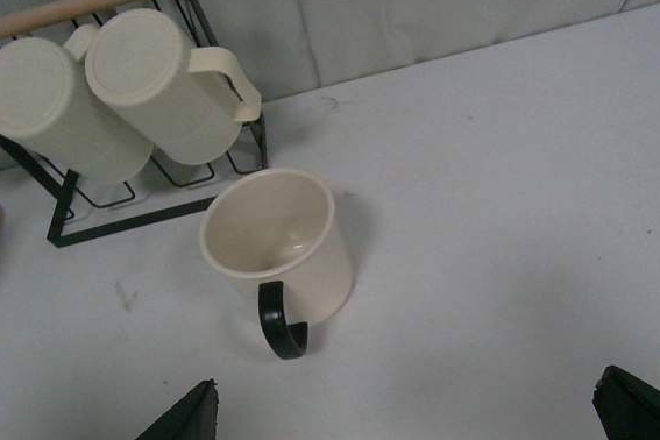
Measured across, the cup comes to 7.5 cm.
The physical length of the cup comes to roughly 11.8 cm.
The distance from the camera to the cup comes out to 40.0 cm.
